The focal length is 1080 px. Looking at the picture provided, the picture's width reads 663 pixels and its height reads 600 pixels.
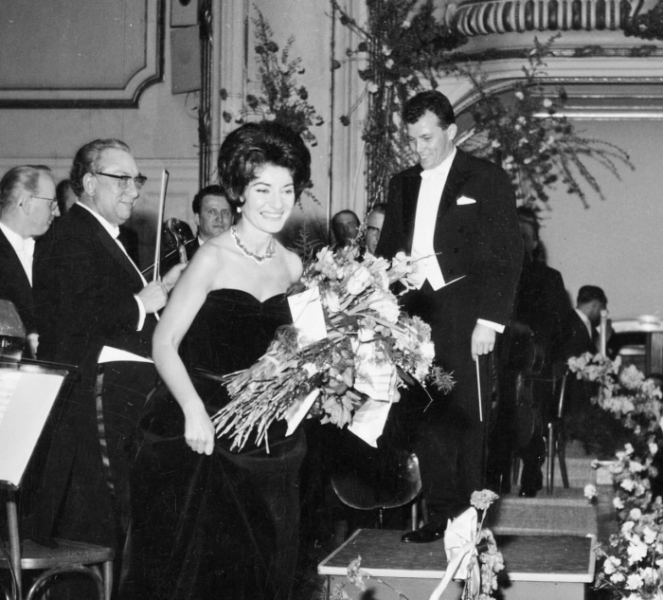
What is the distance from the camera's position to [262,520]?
273 centimetres

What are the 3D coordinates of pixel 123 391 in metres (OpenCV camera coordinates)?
(-0.66, 0.29, 3.42)

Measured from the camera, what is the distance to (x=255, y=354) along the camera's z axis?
108 inches

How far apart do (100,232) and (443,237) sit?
120 centimetres

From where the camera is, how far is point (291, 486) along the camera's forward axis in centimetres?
279

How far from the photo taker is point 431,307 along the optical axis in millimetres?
3812

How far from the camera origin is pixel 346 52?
6.18 m

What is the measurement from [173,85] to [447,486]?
12.5 ft

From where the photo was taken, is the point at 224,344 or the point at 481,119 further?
the point at 481,119

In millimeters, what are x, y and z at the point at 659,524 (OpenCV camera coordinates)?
(808, 552, 2658)

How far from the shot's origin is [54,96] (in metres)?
6.71

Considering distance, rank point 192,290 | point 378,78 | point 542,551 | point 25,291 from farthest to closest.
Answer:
1. point 378,78
2. point 25,291
3. point 542,551
4. point 192,290

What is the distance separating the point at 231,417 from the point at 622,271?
19.4ft

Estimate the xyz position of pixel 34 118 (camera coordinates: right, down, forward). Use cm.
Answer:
(-185, -114, 674)

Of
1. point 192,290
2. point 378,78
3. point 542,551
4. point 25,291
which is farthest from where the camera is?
point 378,78

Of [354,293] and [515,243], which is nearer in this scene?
[354,293]

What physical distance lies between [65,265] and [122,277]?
0.58 ft

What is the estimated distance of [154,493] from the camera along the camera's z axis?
2711 millimetres

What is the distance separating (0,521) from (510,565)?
1.46m

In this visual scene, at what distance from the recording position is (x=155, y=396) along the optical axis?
9.03ft

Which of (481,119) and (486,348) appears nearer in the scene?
(486,348)

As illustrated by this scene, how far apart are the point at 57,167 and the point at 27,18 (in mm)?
991

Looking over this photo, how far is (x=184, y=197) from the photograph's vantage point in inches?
260
